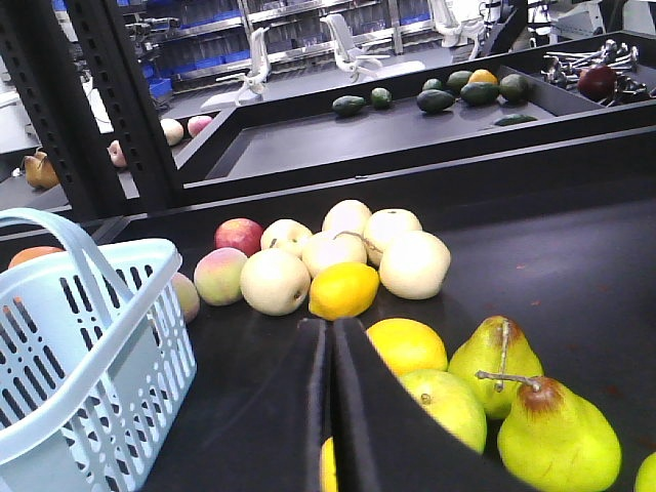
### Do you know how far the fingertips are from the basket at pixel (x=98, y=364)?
approx 29 centimeters

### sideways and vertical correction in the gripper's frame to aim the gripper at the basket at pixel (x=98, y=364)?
left: 16 centimeters; down: 15 centimeters

